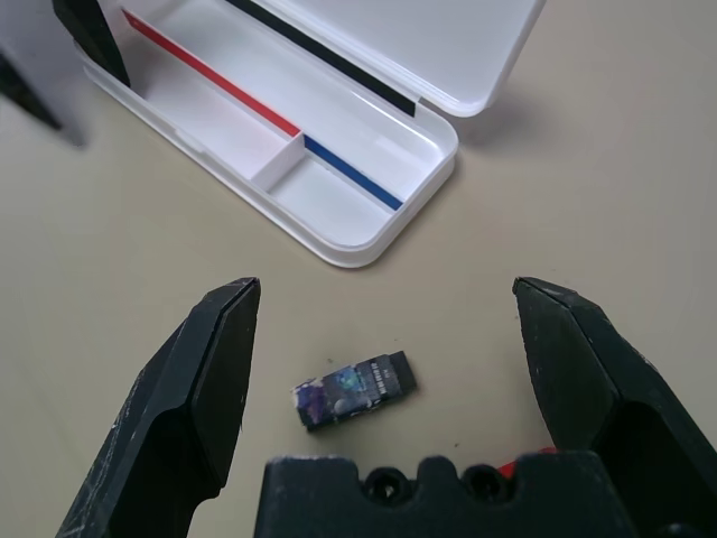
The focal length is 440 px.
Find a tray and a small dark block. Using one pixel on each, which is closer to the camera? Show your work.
Tray: at (335, 189), depth ≈ 20.0 cm
Small dark block: at (353, 390), depth ≈ 16.0 cm
Compare the depths: 16.0 < 20.0
Closer to the camera: small dark block
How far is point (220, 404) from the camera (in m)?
0.088
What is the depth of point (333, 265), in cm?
19.0
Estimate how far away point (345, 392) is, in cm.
15.9
